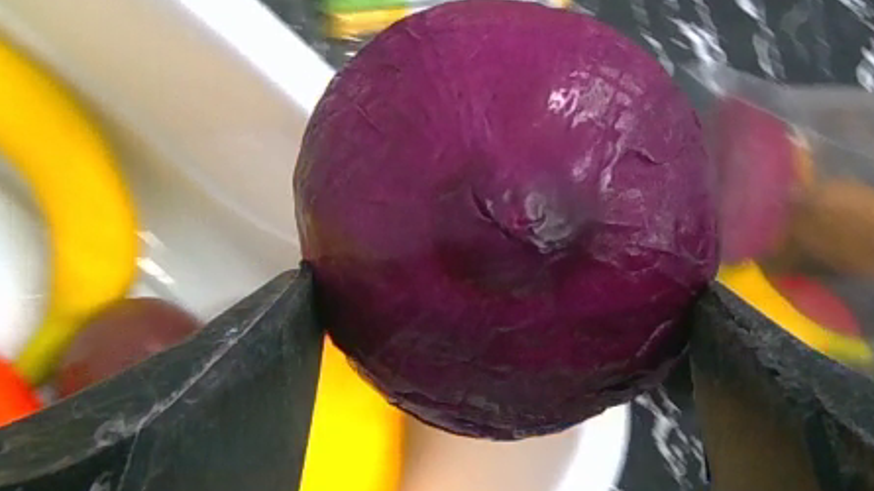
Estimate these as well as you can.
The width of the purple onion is 66 mm.
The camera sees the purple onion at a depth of 119 mm.
